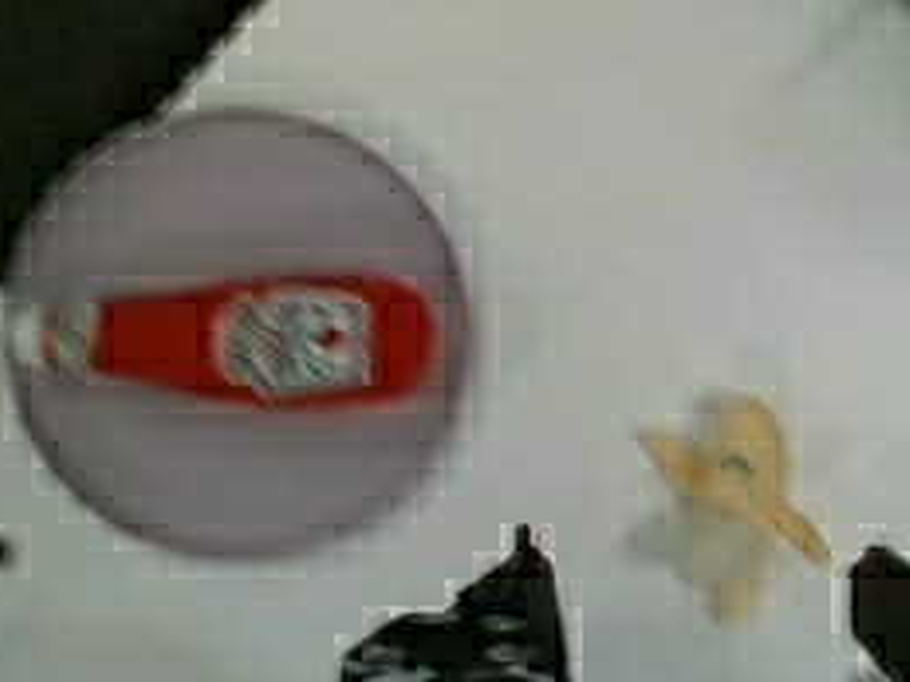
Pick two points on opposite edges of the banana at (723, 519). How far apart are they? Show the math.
Physical size ≈ 10.0 cm
Edge pixels: (677, 431), (761, 590)
Size in pixels = √((761 − 677)² + (590 − 431)²) = 180 px
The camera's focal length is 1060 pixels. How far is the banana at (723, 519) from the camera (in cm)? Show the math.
Distance from the camera = focal length × physical size / size in pixels = 1060 × 10.0 / 180 = 58.9 cm
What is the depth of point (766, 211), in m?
0.587
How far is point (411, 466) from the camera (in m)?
0.576
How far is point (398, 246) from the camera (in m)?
0.571
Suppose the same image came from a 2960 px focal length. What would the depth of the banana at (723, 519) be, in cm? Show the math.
Distance from the camera = focal length × physical size / size in pixels = 2960 × 10.0 / 180 = 164.4 cm
